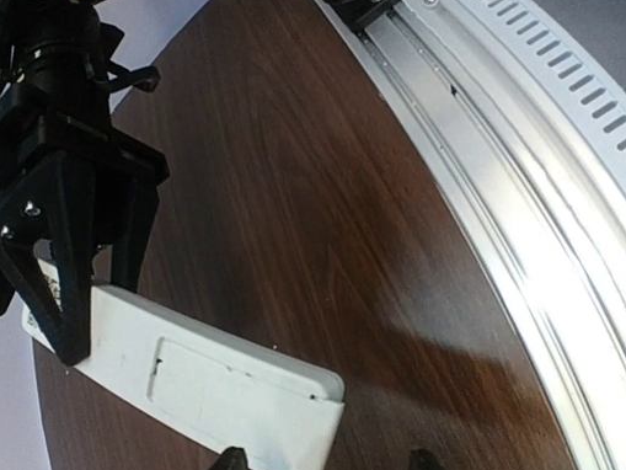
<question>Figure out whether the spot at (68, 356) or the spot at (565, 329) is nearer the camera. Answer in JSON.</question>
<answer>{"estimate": "spot at (68, 356)"}</answer>
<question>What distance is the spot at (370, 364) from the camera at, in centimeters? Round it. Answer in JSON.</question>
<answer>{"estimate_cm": 24}</answer>
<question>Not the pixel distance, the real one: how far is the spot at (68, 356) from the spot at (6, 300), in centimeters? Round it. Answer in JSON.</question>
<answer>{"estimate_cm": 10}</answer>
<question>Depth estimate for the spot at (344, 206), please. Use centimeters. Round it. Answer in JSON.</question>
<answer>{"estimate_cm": 28}</answer>
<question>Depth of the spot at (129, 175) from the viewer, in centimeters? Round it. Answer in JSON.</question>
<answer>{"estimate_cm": 17}</answer>
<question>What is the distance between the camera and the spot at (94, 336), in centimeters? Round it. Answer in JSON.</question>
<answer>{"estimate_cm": 14}</answer>
